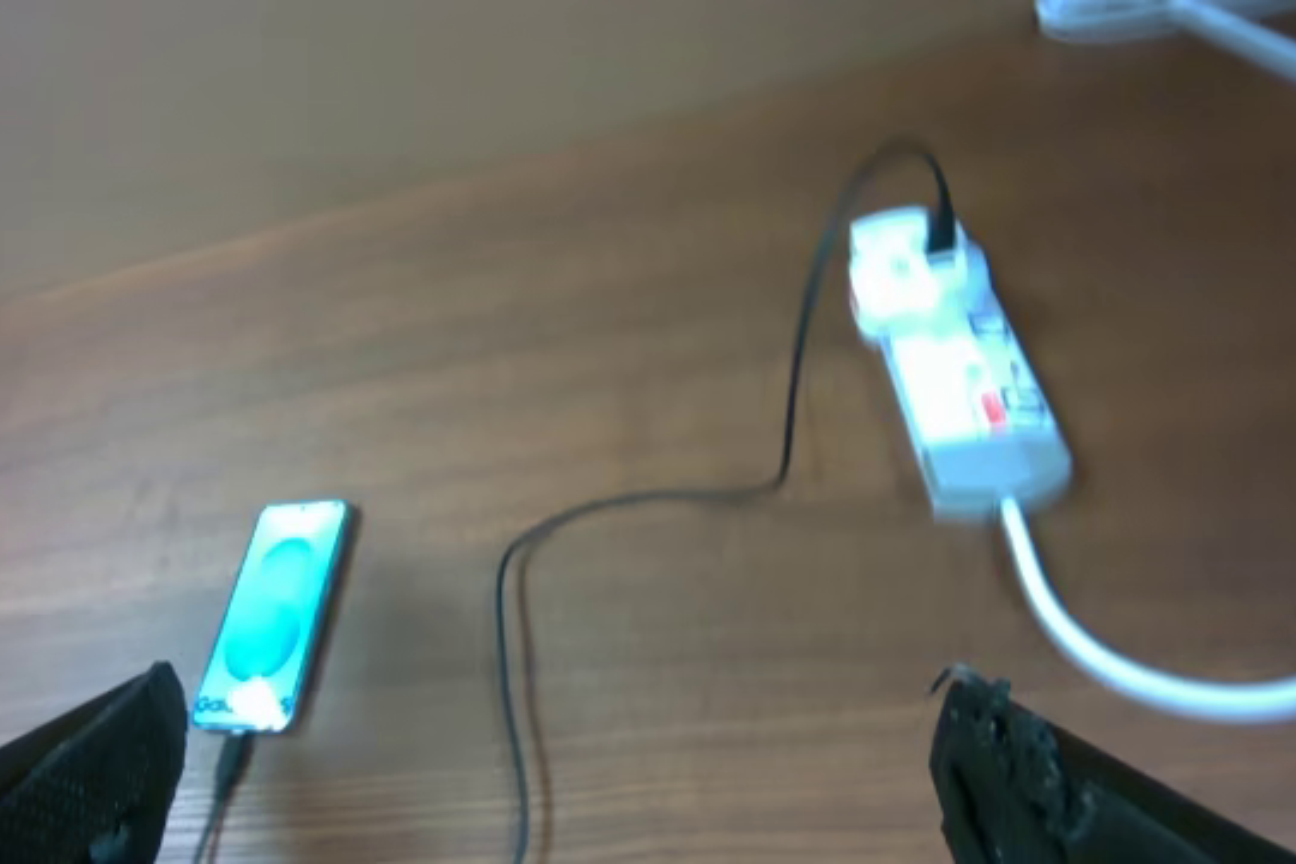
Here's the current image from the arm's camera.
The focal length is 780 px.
- Quick check: is the white adaptor at pixel (992, 454) less than 20 cm wide? (Y/N)
- Y.
- Going by the image alone, is the white adaptor at pixel (992, 454) on the right or the left of the phone at pixel (289, 572)?
- Right.
